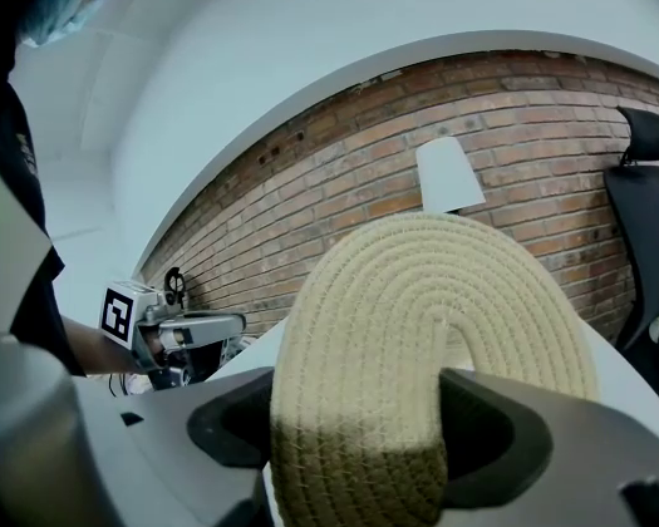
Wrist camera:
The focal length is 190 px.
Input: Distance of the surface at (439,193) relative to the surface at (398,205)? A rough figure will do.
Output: roughly 7 inches
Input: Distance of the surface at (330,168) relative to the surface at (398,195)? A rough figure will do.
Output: roughly 10 inches
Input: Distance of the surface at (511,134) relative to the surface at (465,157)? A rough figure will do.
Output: roughly 10 inches
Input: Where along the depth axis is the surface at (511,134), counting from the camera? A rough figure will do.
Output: Roughly 14 inches.
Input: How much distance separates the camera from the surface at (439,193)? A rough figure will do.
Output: That's 15 inches.
